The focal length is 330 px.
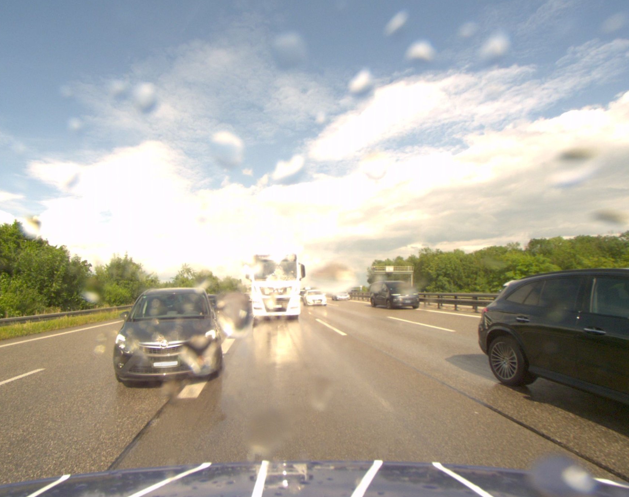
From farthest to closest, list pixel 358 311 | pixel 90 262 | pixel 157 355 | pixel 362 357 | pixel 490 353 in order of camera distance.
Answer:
pixel 90 262 > pixel 358 311 > pixel 362 357 > pixel 490 353 > pixel 157 355

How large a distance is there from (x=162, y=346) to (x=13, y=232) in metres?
30.2

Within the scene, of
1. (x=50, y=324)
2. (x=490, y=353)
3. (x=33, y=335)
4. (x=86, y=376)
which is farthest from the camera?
(x=50, y=324)

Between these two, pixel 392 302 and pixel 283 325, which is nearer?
pixel 283 325

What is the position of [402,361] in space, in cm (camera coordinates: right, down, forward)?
(189, 250, 745)

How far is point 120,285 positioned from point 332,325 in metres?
25.0

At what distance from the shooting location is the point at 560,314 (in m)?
5.22

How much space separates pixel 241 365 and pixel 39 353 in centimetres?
669

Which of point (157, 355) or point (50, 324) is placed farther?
point (50, 324)

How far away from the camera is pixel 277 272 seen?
18661 millimetres

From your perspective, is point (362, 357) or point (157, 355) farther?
point (362, 357)

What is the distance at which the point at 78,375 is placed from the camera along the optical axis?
599 centimetres

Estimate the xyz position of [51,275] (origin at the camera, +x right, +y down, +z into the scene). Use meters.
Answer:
(-17.09, 1.62, 19.27)

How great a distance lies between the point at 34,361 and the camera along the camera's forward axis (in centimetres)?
741

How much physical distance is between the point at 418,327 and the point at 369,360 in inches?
251

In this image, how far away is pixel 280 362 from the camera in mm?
7293

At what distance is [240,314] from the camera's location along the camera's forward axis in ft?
71.1

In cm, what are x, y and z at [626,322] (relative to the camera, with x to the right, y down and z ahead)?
(381, 96, 468)

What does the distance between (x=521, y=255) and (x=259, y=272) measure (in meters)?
61.7

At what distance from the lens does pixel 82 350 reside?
29.0 feet

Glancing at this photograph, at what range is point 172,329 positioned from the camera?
534 centimetres

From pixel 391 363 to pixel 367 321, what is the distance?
8901mm

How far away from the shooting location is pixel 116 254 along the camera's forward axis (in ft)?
107
